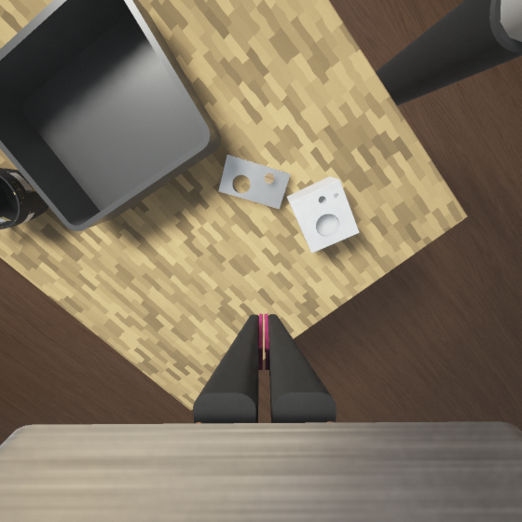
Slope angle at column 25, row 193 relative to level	88°
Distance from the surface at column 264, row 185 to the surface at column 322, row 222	3.5 inches
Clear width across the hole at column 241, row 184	0.9 inches
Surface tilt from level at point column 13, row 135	90°
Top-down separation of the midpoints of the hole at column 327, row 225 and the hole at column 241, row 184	4.5 inches
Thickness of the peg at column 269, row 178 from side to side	0.5 inches
